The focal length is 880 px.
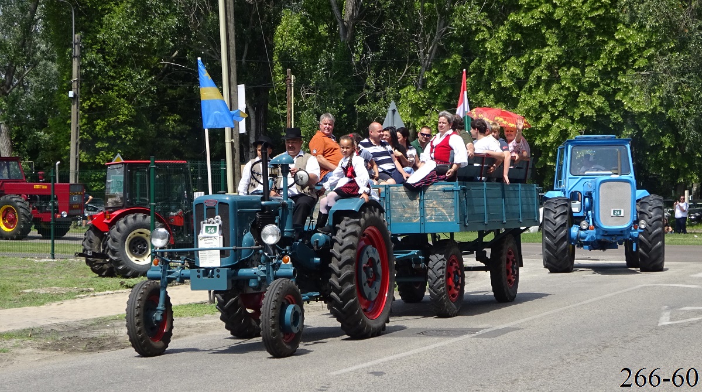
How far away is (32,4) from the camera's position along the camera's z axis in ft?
167

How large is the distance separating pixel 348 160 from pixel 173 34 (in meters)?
32.0

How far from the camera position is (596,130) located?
37750 millimetres

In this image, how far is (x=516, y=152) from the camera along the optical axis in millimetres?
14797

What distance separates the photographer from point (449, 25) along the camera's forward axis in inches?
1480

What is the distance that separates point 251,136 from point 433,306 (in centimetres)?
3122

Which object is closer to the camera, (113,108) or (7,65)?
(113,108)

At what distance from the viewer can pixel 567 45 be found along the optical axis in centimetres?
3675

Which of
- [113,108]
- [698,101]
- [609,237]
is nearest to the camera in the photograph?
[609,237]

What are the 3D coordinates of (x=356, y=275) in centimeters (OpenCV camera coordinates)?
(6, 87, 956)

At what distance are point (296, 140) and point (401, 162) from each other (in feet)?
7.58

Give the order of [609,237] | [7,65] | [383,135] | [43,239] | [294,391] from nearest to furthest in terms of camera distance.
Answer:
[294,391] < [383,135] < [609,237] < [43,239] < [7,65]

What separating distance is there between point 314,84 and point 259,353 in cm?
3313

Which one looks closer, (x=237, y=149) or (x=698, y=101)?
(x=237, y=149)

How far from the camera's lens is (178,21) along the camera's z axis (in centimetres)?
3984

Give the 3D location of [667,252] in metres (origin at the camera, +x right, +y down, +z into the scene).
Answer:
(8.53, 1.52, 23.62)

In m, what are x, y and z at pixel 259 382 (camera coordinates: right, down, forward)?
(-0.75, 1.52, 7.12)

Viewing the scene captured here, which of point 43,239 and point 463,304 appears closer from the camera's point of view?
point 463,304

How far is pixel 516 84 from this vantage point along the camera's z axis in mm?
37438

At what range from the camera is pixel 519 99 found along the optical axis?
122 ft

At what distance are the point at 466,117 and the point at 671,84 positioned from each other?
17905 mm

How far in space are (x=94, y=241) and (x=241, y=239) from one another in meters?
10.1

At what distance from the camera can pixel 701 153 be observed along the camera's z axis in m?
38.6
